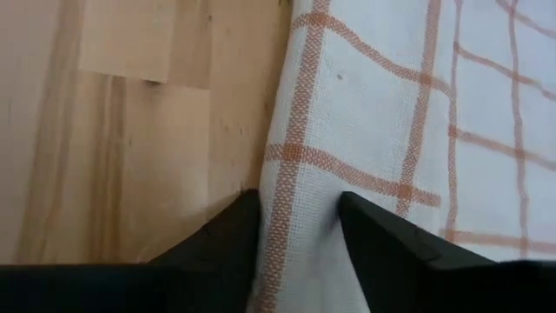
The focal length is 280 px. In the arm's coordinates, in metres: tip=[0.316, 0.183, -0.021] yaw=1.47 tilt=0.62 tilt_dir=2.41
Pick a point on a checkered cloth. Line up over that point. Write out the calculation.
Checkered cloth: at (413, 124)
Spot straight below the gripper: (305, 205)
Gap right in the image ≈ 0.057 m
Gap up in the image ≈ 0.037 m
Image right, in the arm's axes = (cos(yaw), sin(yaw)) = (cos(1.47), sin(1.47)) = (0.101, 0.995)
Image up, in the arm's axes = (-sin(yaw), cos(yaw)) = (-0.995, 0.101)
Move = gap right × image right + gap up × image up = 0.057 × (0.101, 0.995) + 0.037 × (-0.995, 0.101) = (-0.031, 0.060) m
Target = tip + move = (0.316, 0.183) + (-0.031, 0.060) = (0.285, 0.243) m
Length of the move = √((-0.031)² + 0.060²) = 0.068 m
Lined up to begin with (within 0.02 m)? 0.068 ≥ 0.02, so no
